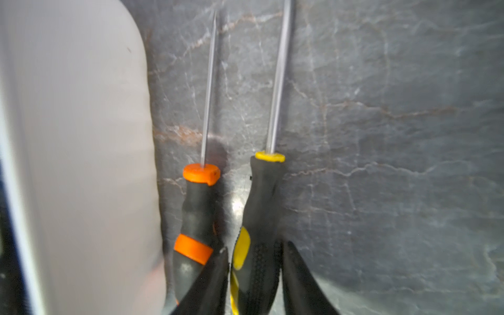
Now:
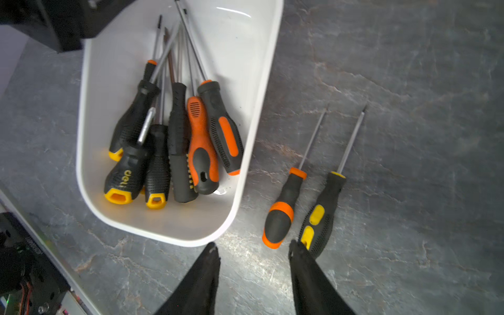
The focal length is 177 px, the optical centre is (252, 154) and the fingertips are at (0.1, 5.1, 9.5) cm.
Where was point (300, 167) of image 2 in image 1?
[202, 161]
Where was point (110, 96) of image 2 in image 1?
out of view
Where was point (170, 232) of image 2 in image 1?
out of view
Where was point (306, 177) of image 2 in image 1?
[222, 175]
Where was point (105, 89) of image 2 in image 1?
out of view
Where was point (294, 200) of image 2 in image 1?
[206, 225]
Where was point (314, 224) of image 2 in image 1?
[236, 268]
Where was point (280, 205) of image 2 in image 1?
[180, 241]
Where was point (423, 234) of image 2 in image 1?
[484, 233]
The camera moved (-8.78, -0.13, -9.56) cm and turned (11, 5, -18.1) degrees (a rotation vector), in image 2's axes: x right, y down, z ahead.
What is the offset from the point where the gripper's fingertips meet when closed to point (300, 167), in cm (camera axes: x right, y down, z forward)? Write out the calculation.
Same point in image 1: (202, 161)
Lens distortion: small
Without the rotation = (202, 161) rotated by (-11, -5, 18.1) degrees = (179, 176)
Disparity in x = 179 − 300 = -121 px
Pixels from centre = 179 − 252 = -73 px
Depth = (focal length × move right − pixels from centre × move ahead) / disparity = (177 × (-8.78) − (-73) × (-9.56)) / (-121) = (-1554.06 − 697.88) / (-121) = -2251.94 / (-121) = 18.6 cm
Right of the camera = (x − centre x) × depth / focal length = (300 − 252) × 18.6 / 177 = 5.0 cm
Down from the camera = (y − centre y) × depth / focal length = (167 − 154) × 18.6 / 177 = 1.4 cm
From the fingertips = (right, down, depth) − fingertips = (5.0, 1.4, 18.6) − (0.1, 5.1, 9.5) = (4.9, -3.7, 9.1) cm
Between the fingers? no
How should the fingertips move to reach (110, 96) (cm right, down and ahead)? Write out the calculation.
Same point in image 1: out of view, so can't triangulate
Depth ≈ 17.5 cm
Right of the camera ≈ -14.1 cm
Down from the camera ≈ -5.3 cm
From the fingertips = (right, down, depth) − fingertips = (-14.1, -5.3, 17.5) − (0.1, 5.1, 9.5) = (-14.2, -10.4, 8.0) cm
Between the fingers? no
